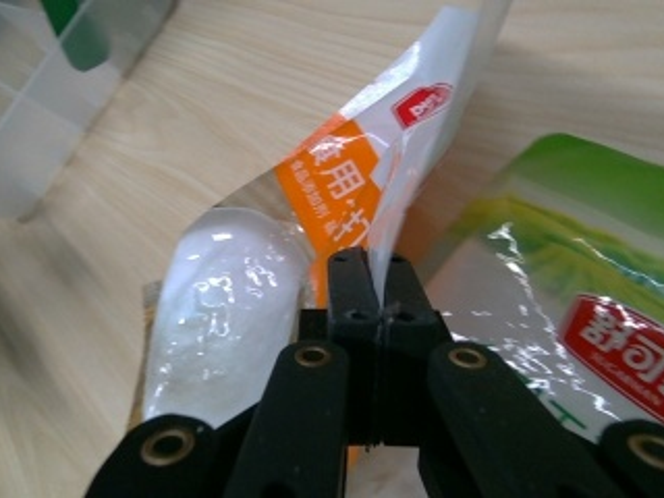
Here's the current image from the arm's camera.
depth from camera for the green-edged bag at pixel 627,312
118 millimeters
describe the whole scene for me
Black gripper jaws come in from the bottom and hold the clear and orange part of a plastic packet with white contents. To the right lies a shiny green and white bag with a red logo, and a translucent plastic container with something green sits at the top left. Everything is on a light wood-grain surface.
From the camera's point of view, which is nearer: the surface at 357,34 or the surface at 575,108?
The surface at 575,108
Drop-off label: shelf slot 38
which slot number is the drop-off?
The drop-off is shelf slot 38.
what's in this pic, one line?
A black gripper is pinching the top of an orange and clear packet with white contents, with a green and white bag beside it on a wood-grain surface.
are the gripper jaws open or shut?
Shut on the packet
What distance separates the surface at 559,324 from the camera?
124 millimeters
